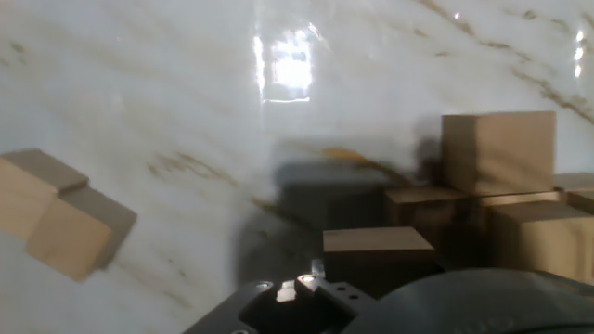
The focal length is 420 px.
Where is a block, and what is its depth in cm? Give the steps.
Location: (497, 144)
Opposite edges: (498, 113), (500, 194)
Apparent size = √((500 - 498)² + (194 - 113)²) = 81 px
True size ≈ 5.7 cm
Distance from the camera = focal length · true size / apparent size = 420 · 5.7 / 81 = 29.6 cm
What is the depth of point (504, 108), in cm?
35.4
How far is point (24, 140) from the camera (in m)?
0.344
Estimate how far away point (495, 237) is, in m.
0.291
